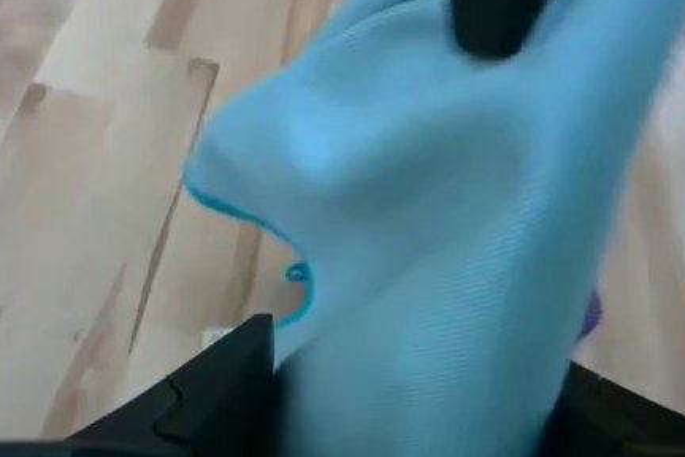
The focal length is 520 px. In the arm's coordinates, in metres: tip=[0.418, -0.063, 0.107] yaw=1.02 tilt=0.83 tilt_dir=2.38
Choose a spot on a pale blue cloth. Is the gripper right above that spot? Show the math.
Pale blue cloth: pixel (428, 161)
Where the gripper would land: (368, 333)
Error right in the picture ≈ -0.004 m
Error up in the picture ≈ 0.012 m
Picture right, in the arm's axes = (cos(yaw), sin(yaw)) = (cos(1.02), sin(1.02)) = (0.523, 0.852)
Picture up, in the arm's axes = (-sin(yaw), cos(yaw)) = (-0.852, 0.523)
Move = error right × picture right + error up × picture up = -0.004 × (0.523, 0.852) + 0.012 × (-0.852, 0.523) = (-0.012, 0.003) m
Target = tip + move = (0.418, -0.063) + (-0.012, 0.003) = (0.406, -0.060) m
Length of the move = √((-0.012)² + 0.003²) = 0.012 m
Lined up (within 0.02 m)? 0.012 < 0.02, so yes
